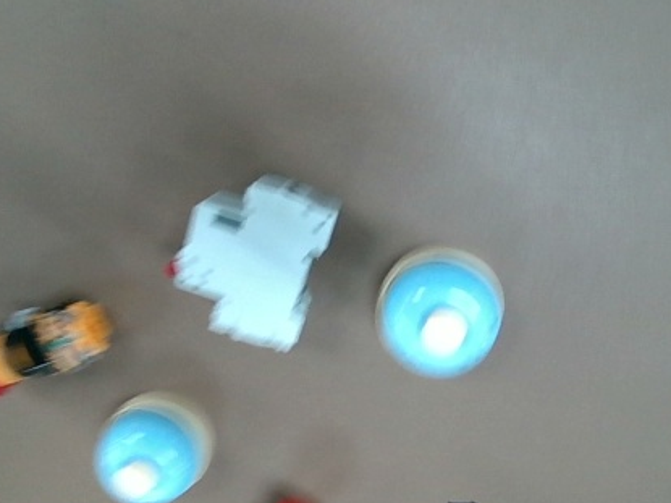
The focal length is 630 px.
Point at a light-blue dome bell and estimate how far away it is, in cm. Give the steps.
Pixel: (440, 296)
Opposite edges: (378, 299), (500, 326)
Size in pixels = √((500 − 378)² + (326 − 299)²) = 125 px
Physical size ≈ 6.1 cm
Distance = focal length × physical size / size in pixels = 630 × 6.1 / 125 = 30.7 cm
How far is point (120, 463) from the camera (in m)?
0.351
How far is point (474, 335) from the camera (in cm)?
30.1
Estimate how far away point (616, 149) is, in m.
0.302
